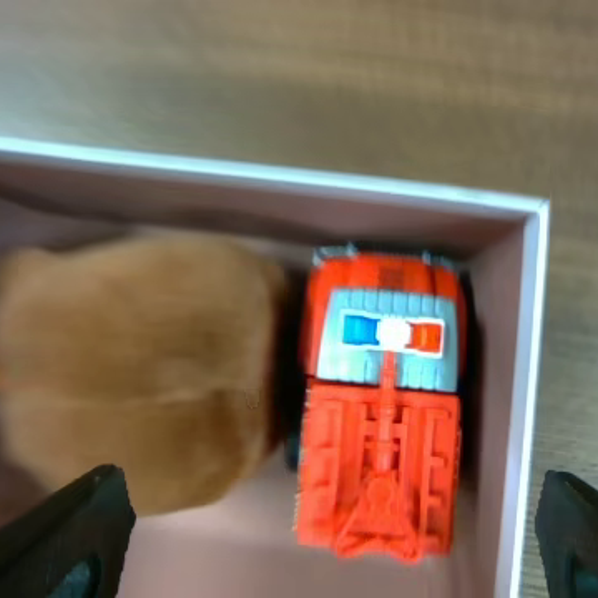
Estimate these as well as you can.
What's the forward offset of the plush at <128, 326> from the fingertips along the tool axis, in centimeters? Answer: 5.9 centimeters.
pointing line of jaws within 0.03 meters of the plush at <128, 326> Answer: no
